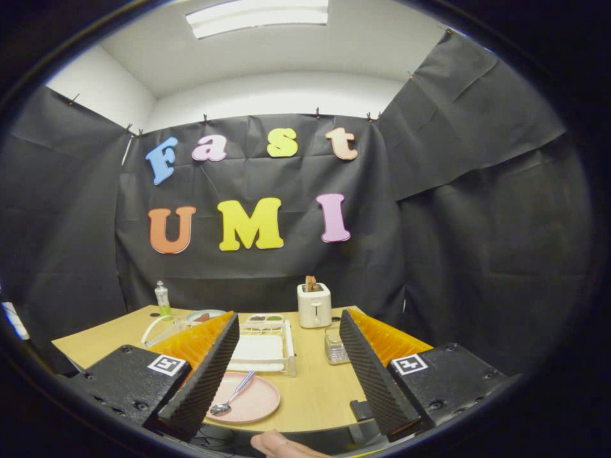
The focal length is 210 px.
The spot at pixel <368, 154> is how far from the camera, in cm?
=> The spot at pixel <368, 154> sits about 123.5 cm away.
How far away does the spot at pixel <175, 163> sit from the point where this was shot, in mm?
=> It's 1043 mm away.
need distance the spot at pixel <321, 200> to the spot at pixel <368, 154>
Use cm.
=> Looks like 51.7 cm.
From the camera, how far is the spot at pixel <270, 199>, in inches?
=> Roughly 44.0 in from the viewpoint.
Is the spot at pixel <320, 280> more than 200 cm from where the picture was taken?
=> No
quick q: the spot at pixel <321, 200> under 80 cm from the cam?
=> No
